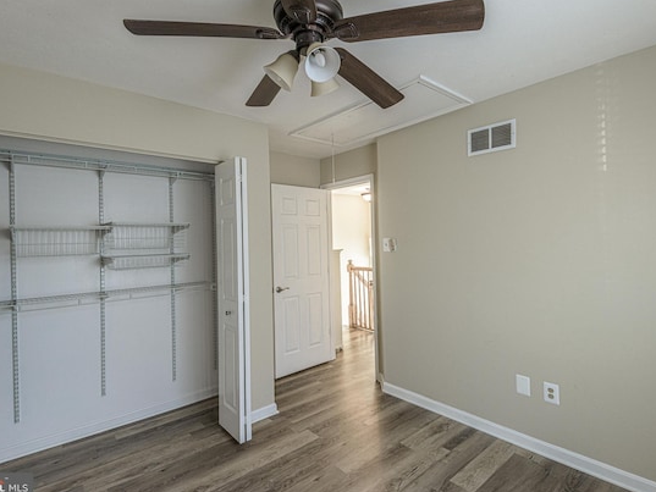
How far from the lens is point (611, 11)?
63.3 inches

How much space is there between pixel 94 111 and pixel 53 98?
21 centimetres

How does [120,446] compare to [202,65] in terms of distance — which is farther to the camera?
[120,446]

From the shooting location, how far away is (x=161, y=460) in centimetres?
250

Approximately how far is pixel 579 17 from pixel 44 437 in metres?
4.24

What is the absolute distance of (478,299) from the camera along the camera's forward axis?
8.94ft

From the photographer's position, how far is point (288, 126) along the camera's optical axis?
316 centimetres

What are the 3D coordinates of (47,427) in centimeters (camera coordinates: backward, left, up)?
(-271, 205, -133)

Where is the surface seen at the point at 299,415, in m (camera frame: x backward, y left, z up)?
(-3.07, 0.23, -1.45)

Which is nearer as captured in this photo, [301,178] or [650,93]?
[650,93]

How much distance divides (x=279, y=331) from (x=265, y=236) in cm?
131

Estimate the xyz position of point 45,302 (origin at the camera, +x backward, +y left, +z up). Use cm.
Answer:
(-271, 208, -41)

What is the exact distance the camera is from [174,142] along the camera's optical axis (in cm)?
266

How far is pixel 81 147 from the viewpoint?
2.62 metres

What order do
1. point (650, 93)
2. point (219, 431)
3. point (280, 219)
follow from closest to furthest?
point (650, 93) < point (219, 431) < point (280, 219)

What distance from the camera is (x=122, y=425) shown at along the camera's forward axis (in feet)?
9.83

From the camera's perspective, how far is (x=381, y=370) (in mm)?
3667

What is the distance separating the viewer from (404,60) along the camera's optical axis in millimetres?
2049

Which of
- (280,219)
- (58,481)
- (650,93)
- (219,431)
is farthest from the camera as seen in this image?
(280,219)

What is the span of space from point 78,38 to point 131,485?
8.41 ft

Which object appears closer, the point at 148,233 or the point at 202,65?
the point at 202,65

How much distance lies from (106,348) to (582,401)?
349 cm

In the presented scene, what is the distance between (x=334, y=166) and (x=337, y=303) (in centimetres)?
184
